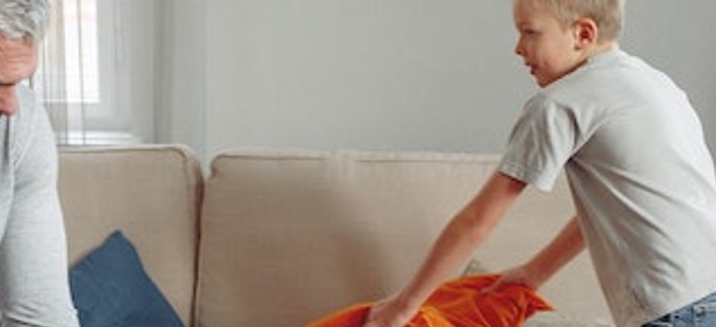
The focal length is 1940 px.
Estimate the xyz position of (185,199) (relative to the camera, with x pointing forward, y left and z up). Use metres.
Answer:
(4.01, 0.36, -0.07)

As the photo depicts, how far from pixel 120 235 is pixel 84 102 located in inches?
27.1

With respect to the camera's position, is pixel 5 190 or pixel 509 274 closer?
pixel 5 190

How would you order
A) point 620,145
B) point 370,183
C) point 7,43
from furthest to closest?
point 370,183, point 620,145, point 7,43

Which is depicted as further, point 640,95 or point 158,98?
point 158,98

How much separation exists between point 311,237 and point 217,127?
2.60ft

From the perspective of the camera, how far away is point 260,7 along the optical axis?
4.57 meters

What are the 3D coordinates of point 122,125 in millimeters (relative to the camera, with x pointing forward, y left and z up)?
(4638, 564, 92)

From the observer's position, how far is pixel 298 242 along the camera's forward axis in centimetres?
391

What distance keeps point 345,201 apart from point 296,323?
26cm

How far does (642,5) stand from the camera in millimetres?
4415

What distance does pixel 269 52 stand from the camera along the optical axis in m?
4.58

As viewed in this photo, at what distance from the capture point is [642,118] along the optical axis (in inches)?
122

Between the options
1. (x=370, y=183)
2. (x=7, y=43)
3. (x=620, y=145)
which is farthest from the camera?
(x=370, y=183)

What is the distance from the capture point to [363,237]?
3.89 m

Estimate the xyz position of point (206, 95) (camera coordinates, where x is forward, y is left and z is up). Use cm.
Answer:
(461, 36, 16)

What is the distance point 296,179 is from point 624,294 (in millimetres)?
1001

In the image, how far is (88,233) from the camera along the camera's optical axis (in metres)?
3.98

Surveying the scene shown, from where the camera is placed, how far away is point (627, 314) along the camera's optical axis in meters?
3.14

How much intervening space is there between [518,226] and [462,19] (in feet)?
2.57

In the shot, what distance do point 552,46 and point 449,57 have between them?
1.32 meters

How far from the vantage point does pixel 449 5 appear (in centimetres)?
452

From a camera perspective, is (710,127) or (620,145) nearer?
(620,145)
